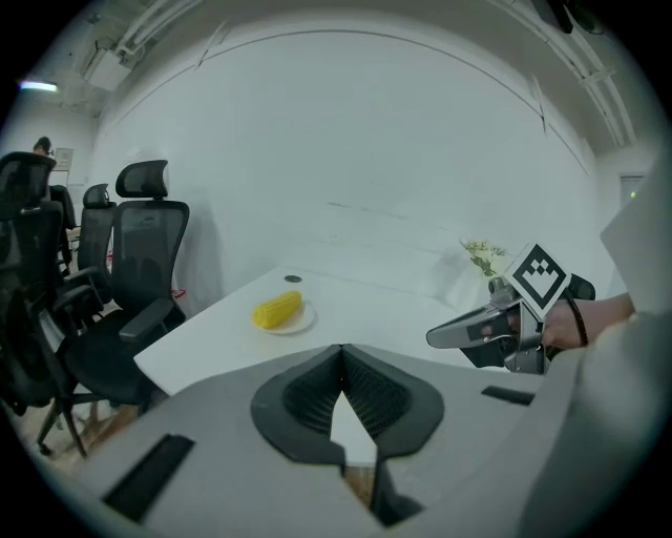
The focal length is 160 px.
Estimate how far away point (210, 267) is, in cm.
77.4
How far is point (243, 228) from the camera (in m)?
0.698
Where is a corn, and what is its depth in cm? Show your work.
Pixel: (276, 309)
Endpoints: (273, 298), (283, 323)
Apparent span = √((283 - 273)² + (323 - 298)²) = 27 px
Real span ≈ 5.9 cm
Depth = focal length · real span / apparent span = 160 · 5.9 / 27 = 35.0 cm
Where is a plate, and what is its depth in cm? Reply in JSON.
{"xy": [301, 322], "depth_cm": 35.4}
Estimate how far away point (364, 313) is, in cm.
44.9
